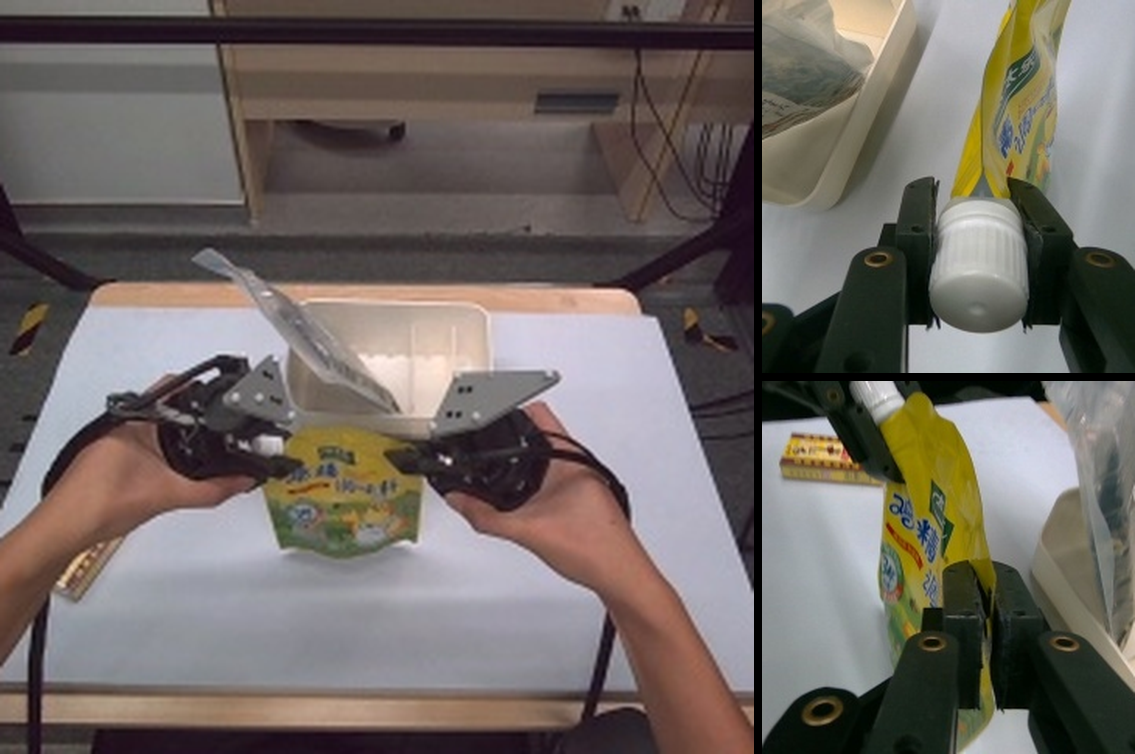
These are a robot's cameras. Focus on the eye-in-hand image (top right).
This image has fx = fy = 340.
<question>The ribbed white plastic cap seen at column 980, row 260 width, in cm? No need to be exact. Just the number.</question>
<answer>2</answer>
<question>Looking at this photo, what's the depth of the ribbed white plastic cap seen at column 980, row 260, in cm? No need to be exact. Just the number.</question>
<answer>7</answer>
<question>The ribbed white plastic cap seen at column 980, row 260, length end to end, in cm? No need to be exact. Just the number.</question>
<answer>3</answer>
